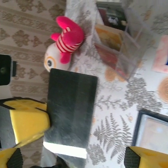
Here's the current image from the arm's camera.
Counting only the direction the gripper points, the dark card at (72,107) is ahead of the jaw tips by 0.051m.
In the eye-in-hand camera, the up/down gap between the gripper's aim and the dark card at (72,107) is 0.004m up.
